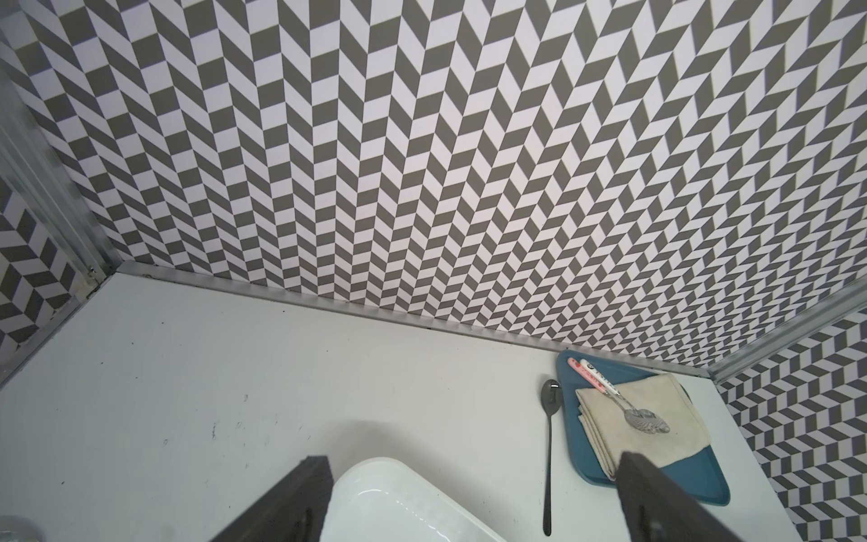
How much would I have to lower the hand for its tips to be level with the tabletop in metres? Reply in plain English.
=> The fingertips are 0.335 m off the tabletop.
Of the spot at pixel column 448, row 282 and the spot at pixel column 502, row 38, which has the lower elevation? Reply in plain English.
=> Of the spot at pixel column 448, row 282 and the spot at pixel column 502, row 38, the spot at pixel column 448, row 282 is lower.
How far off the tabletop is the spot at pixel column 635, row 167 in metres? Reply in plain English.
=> Relative to the tabletop, the height of the spot at pixel column 635, row 167 is 0.335 m.
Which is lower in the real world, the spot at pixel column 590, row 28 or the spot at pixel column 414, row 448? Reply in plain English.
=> The one that's lower is the spot at pixel column 414, row 448.
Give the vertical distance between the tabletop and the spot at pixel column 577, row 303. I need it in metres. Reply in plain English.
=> Measured up from the tabletop, the spot at pixel column 577, row 303 is at 0.107 m.
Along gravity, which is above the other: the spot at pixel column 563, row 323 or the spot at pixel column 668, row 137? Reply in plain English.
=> The one that's higher is the spot at pixel column 668, row 137.
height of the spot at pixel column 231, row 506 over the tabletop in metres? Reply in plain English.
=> Relative to the tabletop, the height of the spot at pixel column 231, row 506 is 0.000 m.
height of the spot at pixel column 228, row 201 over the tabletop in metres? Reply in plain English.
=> Measured up from the tabletop, the spot at pixel column 228, row 201 is at 0.147 m.
